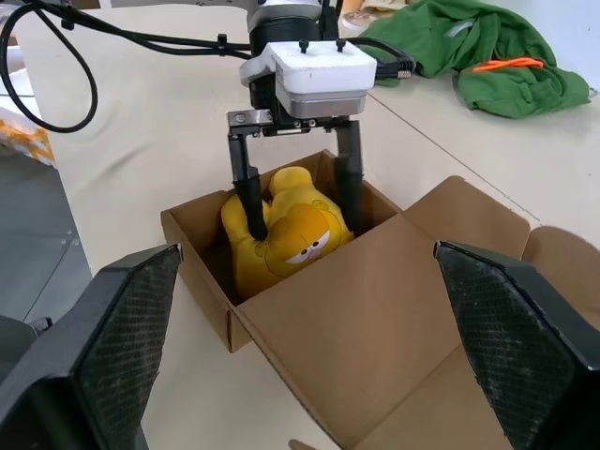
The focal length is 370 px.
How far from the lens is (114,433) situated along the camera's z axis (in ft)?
0.21

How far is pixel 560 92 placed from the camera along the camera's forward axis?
0.51m

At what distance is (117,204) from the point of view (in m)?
0.33

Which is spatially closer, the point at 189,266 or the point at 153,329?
the point at 153,329

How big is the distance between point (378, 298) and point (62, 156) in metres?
0.33

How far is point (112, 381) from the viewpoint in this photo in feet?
0.21

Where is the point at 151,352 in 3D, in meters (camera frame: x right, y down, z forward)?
(-0.031, 0.029, 0.080)

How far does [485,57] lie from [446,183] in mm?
422

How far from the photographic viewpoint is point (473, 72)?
0.54 m

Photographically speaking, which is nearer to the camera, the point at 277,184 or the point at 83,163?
the point at 277,184

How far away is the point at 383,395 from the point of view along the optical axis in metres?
0.17

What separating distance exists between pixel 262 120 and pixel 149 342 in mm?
183

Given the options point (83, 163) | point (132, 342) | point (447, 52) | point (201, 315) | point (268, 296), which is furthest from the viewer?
point (447, 52)

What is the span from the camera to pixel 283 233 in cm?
24.5

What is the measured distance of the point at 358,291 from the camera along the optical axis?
212 mm

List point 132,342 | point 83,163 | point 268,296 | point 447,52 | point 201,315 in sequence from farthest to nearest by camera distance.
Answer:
point 447,52, point 83,163, point 201,315, point 268,296, point 132,342

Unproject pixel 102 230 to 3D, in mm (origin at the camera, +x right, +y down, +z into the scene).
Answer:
(-157, 8, 307)

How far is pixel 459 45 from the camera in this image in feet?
1.87

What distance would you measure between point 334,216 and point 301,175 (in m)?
0.04

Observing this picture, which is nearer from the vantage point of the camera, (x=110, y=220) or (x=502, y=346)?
(x=502, y=346)

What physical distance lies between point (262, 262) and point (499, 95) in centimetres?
43.8

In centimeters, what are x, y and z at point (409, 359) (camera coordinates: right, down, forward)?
(5.7, 6.9, 18.5)

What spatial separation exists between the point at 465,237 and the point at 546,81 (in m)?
0.40
